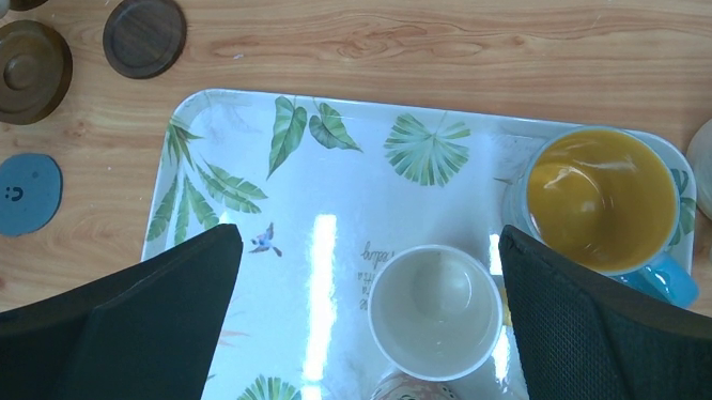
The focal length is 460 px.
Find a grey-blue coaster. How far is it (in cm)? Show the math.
Position in the image: (26, 188)
Opposite edges: (25, 154), (25, 233)
Size in the image = 233 − 154 = 79 px
Actual size ≈ 8.1 cm
Depth = focal length × actual size / size in the image = 460 × 8.1 / 79 = 47.2 cm
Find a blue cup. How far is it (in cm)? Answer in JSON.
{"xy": [592, 197], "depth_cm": 36.0}
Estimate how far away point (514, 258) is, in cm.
12.8
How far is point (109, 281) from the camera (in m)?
0.10
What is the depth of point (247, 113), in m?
0.43
